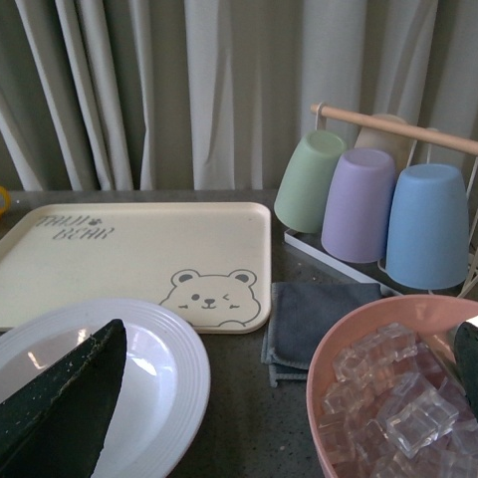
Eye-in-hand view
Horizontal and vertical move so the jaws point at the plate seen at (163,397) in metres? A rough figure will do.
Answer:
0.09 m to the left and 0.21 m down in the gripper's frame.
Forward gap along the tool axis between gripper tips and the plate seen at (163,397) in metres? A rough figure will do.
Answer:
0.15 m.
